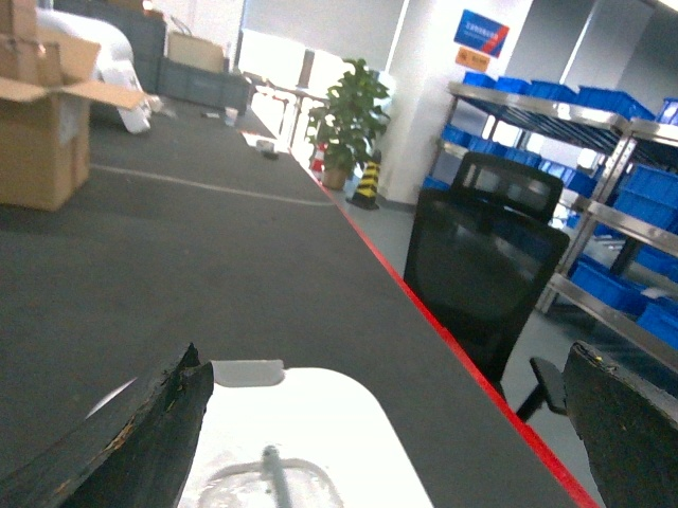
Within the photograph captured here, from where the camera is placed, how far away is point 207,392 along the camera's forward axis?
0.103m

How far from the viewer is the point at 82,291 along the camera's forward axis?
68.4 cm

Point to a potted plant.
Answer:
(350, 118)

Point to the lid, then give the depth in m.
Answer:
[308,424], 0.343 m

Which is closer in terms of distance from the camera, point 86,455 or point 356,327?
point 86,455

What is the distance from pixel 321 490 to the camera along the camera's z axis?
0.964ft

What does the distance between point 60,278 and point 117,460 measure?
769 millimetres

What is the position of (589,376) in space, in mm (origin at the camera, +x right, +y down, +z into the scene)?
(51, 24, 89)

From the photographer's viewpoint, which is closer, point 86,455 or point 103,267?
point 86,455

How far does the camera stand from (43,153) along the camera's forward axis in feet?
2.748

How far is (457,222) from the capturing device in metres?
1.398

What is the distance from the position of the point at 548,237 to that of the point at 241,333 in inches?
41.10

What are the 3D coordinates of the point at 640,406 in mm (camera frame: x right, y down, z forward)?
(53, 26, 76)

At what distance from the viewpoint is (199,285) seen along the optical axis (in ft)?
2.628

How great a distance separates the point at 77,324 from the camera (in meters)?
0.615

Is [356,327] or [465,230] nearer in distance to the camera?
[356,327]

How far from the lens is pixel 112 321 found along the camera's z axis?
641 mm

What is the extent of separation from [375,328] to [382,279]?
0.231 m

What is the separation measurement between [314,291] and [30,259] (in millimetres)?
506
